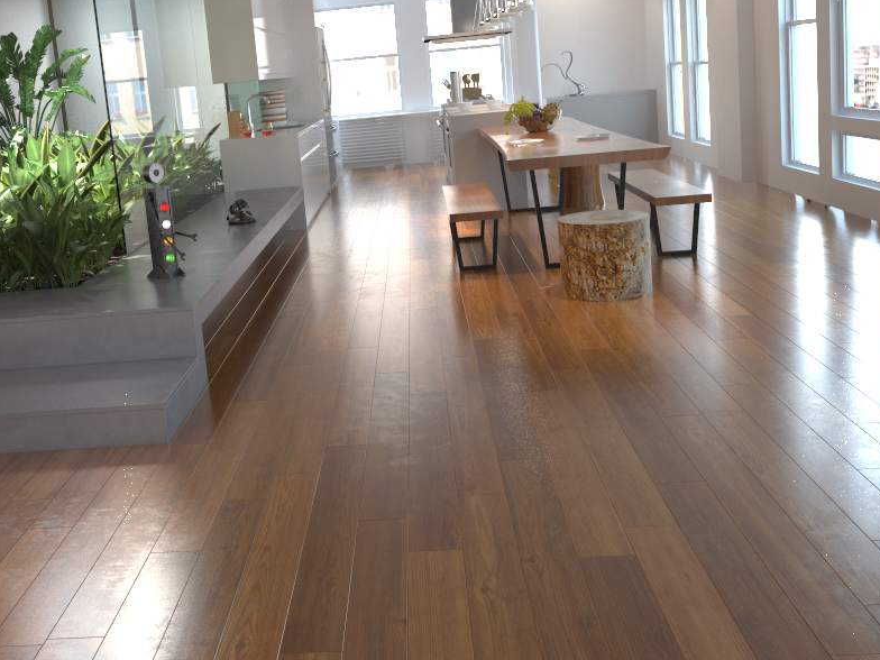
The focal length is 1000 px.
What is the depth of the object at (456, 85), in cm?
1028.2
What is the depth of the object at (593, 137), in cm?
642.7
